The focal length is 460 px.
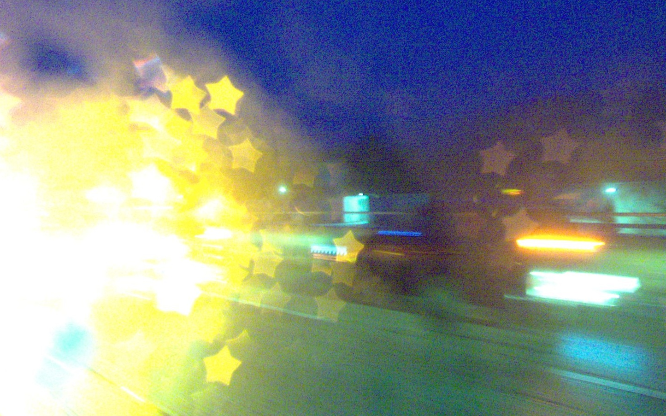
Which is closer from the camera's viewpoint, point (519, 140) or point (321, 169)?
point (519, 140)

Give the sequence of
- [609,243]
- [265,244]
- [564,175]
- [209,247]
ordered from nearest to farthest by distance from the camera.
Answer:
[609,243], [209,247], [265,244], [564,175]

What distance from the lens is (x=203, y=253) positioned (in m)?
6.38

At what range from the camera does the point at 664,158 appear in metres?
41.6

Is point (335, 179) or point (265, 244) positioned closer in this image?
point (265, 244)

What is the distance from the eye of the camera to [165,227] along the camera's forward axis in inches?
240

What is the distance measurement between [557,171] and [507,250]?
35411 mm

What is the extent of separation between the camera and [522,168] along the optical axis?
3829 cm

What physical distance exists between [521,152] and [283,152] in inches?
1889

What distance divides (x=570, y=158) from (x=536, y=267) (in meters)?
34.6

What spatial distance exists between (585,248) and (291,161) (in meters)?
73.1

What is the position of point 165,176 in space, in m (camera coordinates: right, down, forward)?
(-10.68, -1.97, 30.14)

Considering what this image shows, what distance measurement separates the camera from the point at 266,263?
1181 centimetres

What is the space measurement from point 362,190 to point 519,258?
5592cm

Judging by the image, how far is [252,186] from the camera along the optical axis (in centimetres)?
8068

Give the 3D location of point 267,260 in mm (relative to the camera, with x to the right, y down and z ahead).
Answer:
(-1676, 1321, 11950)

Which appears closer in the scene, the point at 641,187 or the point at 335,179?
the point at 641,187

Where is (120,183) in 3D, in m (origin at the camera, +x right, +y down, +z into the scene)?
(-15.80, -1.81, 35.37)

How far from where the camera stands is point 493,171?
3698 cm

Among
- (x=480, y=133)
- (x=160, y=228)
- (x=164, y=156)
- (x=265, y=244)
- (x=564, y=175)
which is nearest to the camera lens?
(x=160, y=228)

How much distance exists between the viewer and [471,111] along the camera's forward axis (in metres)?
42.2

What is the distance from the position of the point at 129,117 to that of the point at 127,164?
91.8 feet

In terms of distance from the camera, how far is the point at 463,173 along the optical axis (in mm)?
43886
